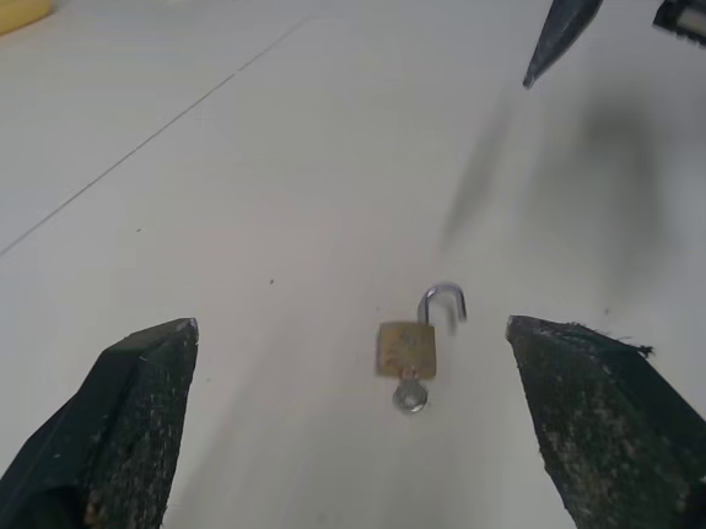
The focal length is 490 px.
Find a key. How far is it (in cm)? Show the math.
Position in the image: (411, 397)
Edges: (396, 389), (425, 404)
Span in pixels = √((425 − 396)² + (404 − 389)²) = 33 px
Actual span ≈ 1.3 cm
Depth = focal length × actual span ÷ span in pixels = 490 × 1.3 ÷ 33 = 19.3 cm
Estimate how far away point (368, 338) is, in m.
0.214
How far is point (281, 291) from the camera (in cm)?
23.6
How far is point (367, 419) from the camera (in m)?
0.188
